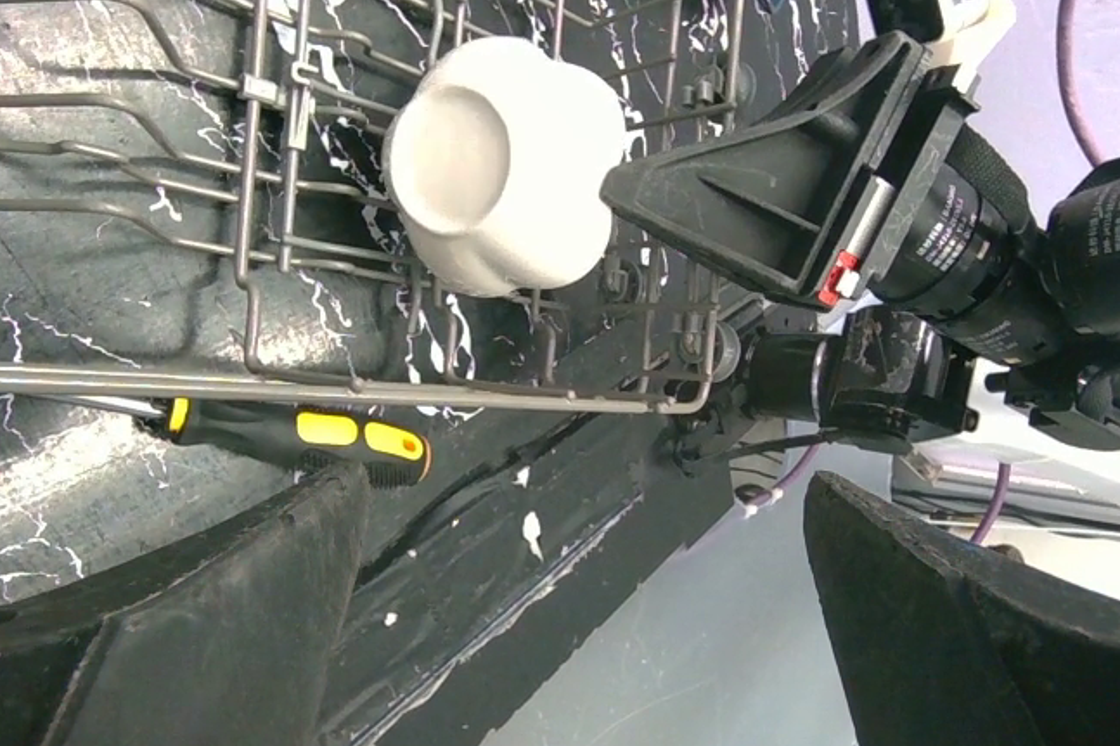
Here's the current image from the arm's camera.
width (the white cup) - 77 mm
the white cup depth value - 250 mm
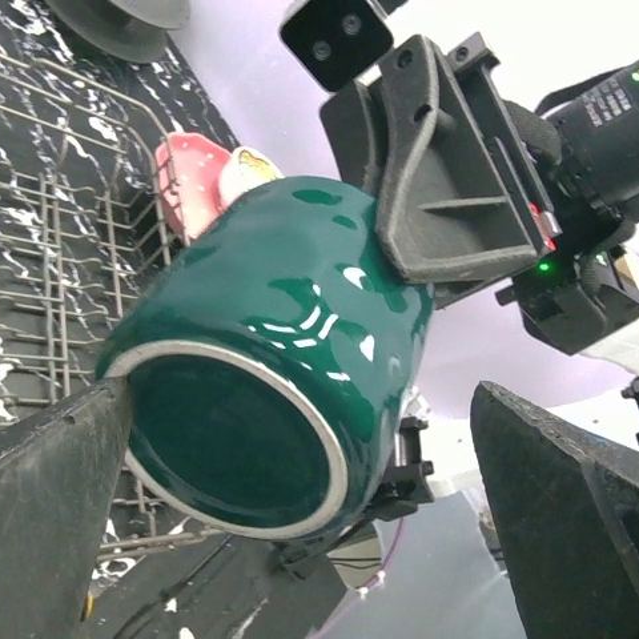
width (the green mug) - 70 mm
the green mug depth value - 127 mm
